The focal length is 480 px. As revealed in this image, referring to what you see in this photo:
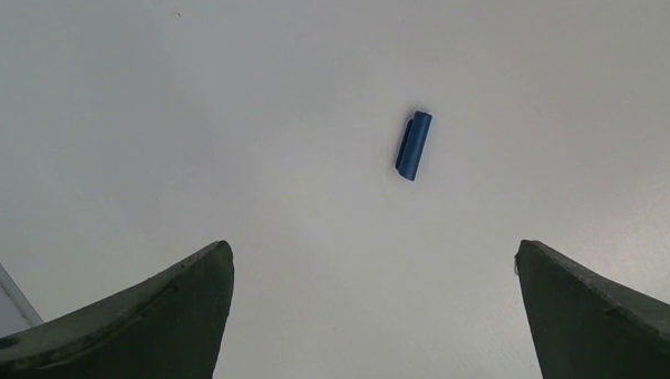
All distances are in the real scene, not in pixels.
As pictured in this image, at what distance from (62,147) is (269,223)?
6.48 inches

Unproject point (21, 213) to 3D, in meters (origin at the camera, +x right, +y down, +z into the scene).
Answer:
(-0.237, 0.018, 0.387)

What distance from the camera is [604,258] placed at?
0.921 ft

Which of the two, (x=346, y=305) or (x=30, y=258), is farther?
(x=30, y=258)

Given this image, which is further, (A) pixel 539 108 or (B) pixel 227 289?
(A) pixel 539 108

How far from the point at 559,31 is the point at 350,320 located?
0.228m

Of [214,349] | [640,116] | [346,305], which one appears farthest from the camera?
[346,305]

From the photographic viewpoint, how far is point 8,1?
1.173 ft

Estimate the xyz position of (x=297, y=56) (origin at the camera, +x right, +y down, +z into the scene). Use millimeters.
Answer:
(-23, -85, 310)

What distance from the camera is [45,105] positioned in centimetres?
36.5

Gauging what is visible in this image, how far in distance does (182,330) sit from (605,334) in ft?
0.297

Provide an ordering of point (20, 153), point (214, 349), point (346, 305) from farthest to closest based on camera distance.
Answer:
point (20, 153)
point (346, 305)
point (214, 349)

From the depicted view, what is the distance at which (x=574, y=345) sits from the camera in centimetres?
10.1

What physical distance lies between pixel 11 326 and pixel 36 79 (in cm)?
21.1

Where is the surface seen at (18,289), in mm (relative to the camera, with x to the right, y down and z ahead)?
(-258, 82, 416)

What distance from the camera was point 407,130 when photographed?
0.295 metres

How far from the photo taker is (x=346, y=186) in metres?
0.316

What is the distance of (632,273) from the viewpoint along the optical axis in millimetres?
278

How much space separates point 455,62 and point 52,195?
308mm

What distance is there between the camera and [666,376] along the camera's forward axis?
68 millimetres

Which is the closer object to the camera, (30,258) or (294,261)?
(294,261)

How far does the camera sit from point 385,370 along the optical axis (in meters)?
0.332

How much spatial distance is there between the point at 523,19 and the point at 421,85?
0.070 meters
